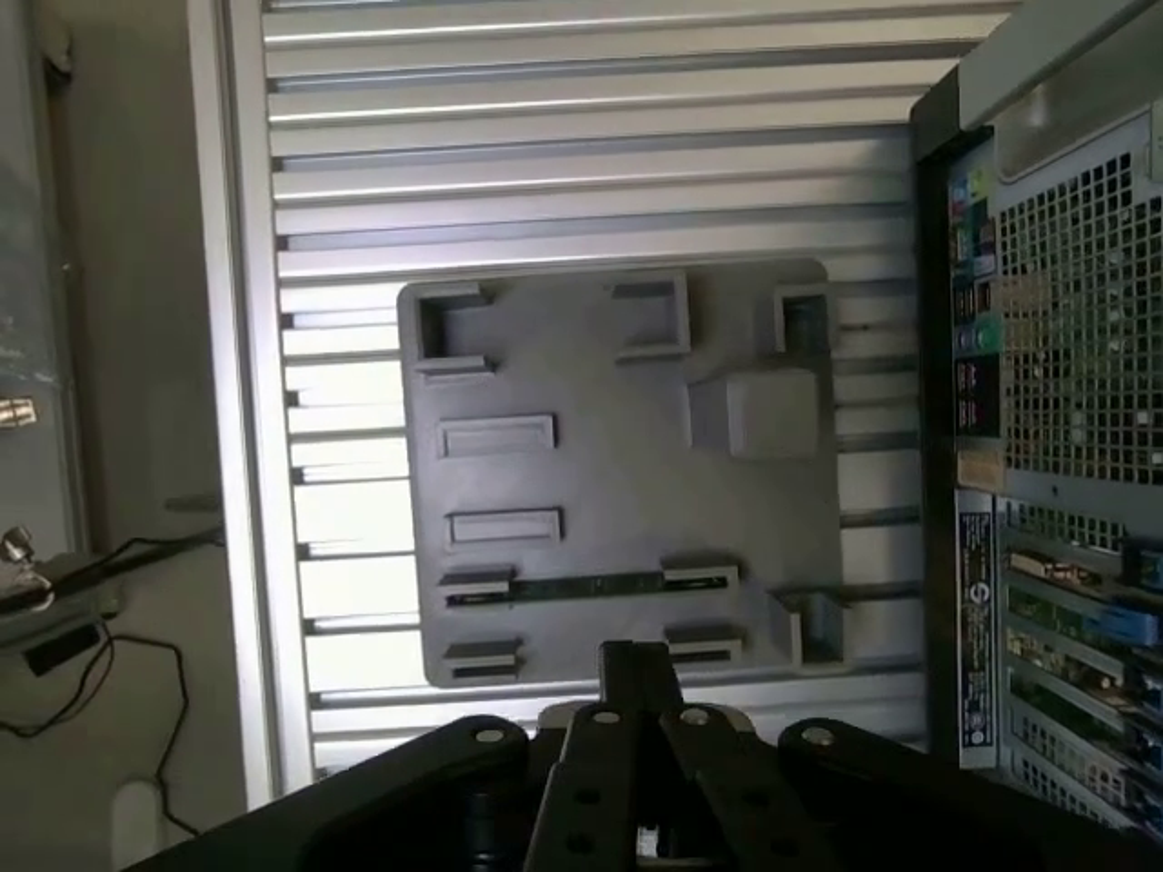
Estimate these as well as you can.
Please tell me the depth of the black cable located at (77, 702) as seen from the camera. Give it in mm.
~1295 millimeters
